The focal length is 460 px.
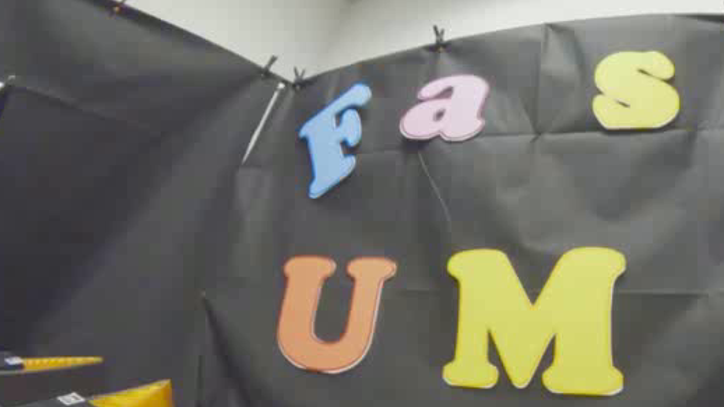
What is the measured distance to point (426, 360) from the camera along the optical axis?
84.6 cm

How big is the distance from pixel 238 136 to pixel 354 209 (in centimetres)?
58.9

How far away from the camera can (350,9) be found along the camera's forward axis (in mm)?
2846

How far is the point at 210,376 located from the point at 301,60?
1919 mm

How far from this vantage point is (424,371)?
2.749 ft

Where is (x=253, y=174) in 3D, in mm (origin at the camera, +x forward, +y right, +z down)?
(1436, -346, -119)

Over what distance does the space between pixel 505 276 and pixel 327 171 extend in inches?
25.19

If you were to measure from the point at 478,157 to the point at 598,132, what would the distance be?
0.885 ft

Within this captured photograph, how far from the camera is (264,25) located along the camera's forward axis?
2301mm

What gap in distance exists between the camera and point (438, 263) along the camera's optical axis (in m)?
0.94

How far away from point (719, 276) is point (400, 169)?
0.76m

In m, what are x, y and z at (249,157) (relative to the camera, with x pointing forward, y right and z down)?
(1.486, -0.376, -0.185)

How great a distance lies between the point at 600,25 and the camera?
1.01m

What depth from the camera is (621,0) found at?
1.64 meters

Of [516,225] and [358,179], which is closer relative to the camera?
[516,225]

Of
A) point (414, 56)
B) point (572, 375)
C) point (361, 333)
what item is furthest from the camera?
point (414, 56)

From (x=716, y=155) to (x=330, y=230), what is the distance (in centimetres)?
89.7

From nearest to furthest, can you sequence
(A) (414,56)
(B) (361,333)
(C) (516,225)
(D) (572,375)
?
(D) (572,375), (C) (516,225), (B) (361,333), (A) (414,56)

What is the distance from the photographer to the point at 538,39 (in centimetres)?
110.4

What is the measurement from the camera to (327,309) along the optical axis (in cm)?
104.2

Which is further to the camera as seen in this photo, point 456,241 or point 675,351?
point 456,241

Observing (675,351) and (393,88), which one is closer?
(675,351)

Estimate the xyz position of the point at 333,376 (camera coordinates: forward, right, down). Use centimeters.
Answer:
(94.6, -7.9, 41.4)
